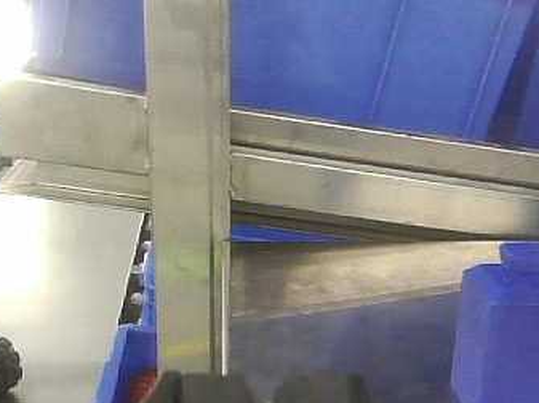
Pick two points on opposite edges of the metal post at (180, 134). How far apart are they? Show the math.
Physical span ≈ 6.1 cm
Endpoints: (149, 134), (227, 134)
Span in the image = 227 − 149 = 78 px
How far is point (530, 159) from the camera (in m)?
0.695
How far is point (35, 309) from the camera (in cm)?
238.0
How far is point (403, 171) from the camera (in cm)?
67.5
